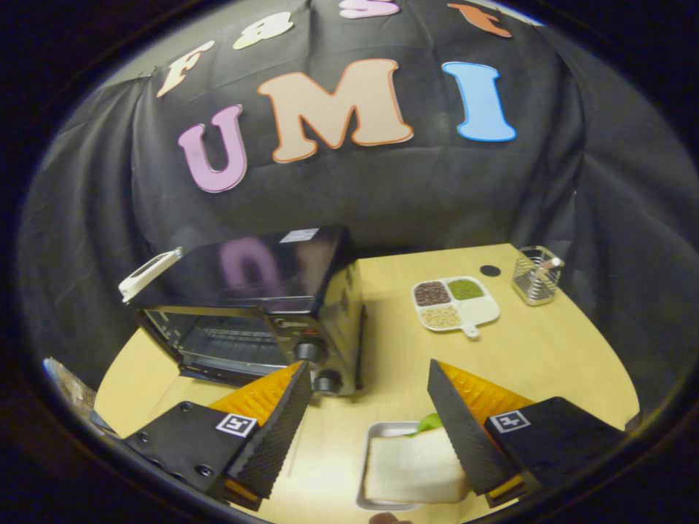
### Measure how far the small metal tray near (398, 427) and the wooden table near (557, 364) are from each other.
25.8 centimetres

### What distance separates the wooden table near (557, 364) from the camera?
21.9 centimetres

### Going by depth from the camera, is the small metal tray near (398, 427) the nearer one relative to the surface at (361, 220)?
yes

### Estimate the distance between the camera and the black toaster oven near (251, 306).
19.9 centimetres

